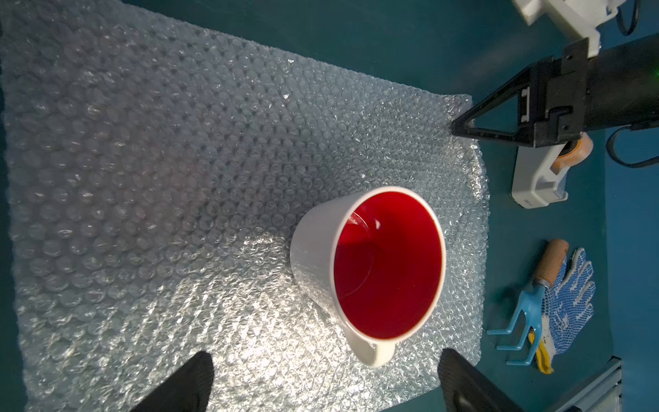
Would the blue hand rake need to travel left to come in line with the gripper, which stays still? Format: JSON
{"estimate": true}
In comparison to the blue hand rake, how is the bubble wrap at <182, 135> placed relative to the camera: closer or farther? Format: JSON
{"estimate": "closer"}
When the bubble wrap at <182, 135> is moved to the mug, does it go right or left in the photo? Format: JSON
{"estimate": "right"}
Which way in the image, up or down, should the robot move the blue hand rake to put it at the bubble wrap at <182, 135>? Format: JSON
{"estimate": "up"}
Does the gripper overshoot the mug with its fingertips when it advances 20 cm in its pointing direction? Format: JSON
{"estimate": true}
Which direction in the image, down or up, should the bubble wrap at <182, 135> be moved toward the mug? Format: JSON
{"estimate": "down"}
